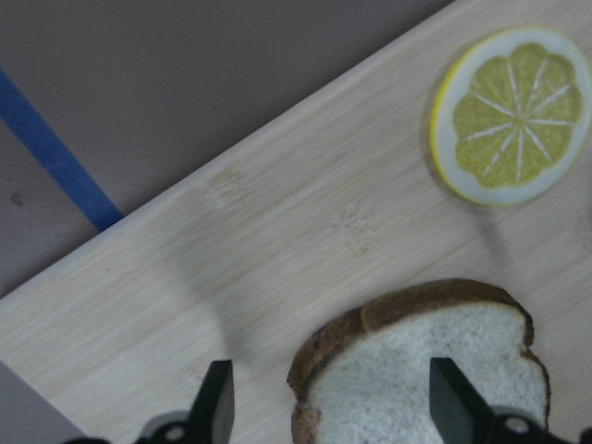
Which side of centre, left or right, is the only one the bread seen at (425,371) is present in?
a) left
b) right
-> b
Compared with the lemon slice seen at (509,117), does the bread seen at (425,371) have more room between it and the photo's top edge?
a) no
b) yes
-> b
